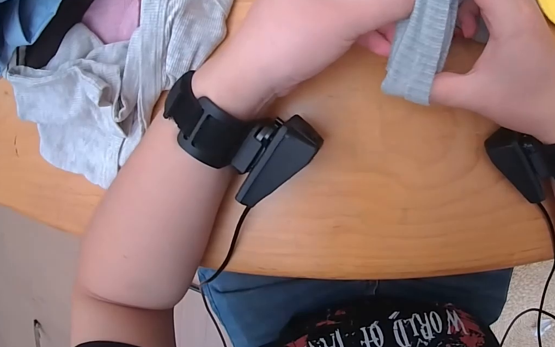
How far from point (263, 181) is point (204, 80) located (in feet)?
0.25

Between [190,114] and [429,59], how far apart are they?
0.14m

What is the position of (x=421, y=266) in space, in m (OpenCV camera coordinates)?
(0.120, 0.086, 0.270)

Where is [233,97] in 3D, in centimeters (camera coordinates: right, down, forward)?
(-2.6, -4.2, 18.7)

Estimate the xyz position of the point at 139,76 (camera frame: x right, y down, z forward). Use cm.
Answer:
(-11.2, -6.8, 24.1)

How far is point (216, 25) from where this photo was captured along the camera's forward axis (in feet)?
0.81

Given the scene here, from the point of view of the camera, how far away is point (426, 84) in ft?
0.60

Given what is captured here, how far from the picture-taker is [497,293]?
0.41 meters

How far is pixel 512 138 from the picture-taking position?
200 millimetres

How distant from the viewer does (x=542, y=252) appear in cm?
25.2

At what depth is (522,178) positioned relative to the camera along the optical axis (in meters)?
0.21

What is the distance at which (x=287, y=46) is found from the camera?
171mm

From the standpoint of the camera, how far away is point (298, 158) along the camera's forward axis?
0.699ft

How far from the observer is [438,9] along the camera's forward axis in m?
0.15
